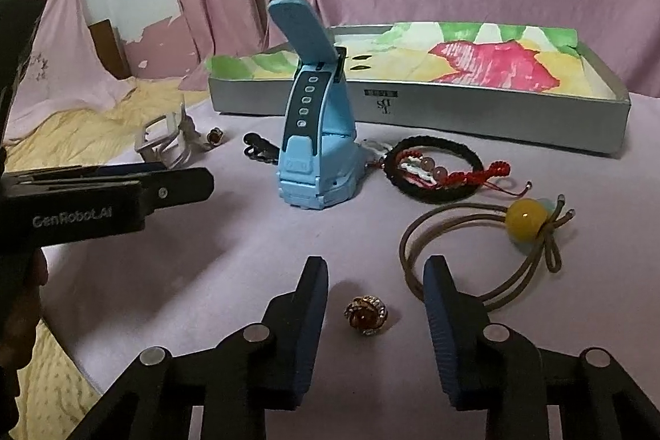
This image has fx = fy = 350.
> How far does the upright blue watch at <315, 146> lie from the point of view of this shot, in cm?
16.0 cm
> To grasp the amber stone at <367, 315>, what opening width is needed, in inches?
0.6 in
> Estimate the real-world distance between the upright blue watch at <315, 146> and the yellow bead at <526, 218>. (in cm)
9.7 cm
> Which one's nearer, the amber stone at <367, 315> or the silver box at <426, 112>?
The amber stone
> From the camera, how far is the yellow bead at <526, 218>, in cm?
12.6 cm
